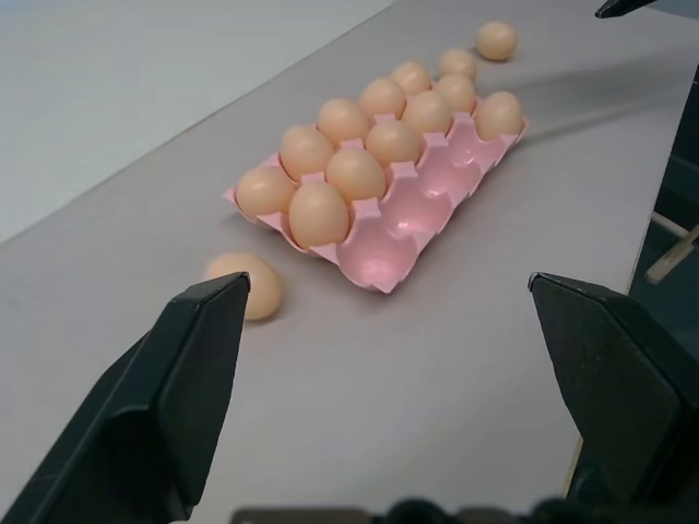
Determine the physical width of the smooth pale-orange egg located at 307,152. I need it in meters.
Best guess: 0.036 meters.

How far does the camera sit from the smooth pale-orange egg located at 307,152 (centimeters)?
Approximately 30.0 centimeters.

